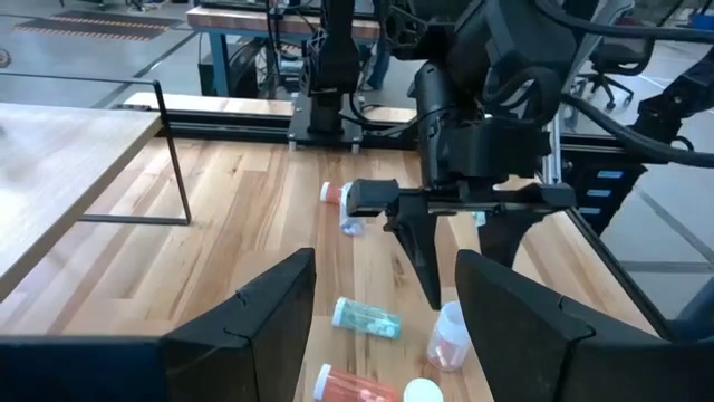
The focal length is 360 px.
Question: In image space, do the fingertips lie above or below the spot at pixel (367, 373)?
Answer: above

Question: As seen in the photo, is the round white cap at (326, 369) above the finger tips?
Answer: no

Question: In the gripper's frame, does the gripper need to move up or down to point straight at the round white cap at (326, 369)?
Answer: down

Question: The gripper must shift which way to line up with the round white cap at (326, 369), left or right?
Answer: left

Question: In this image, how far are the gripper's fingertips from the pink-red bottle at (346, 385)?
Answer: 23.7 cm

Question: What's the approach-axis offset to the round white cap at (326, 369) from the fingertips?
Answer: 13.9 cm

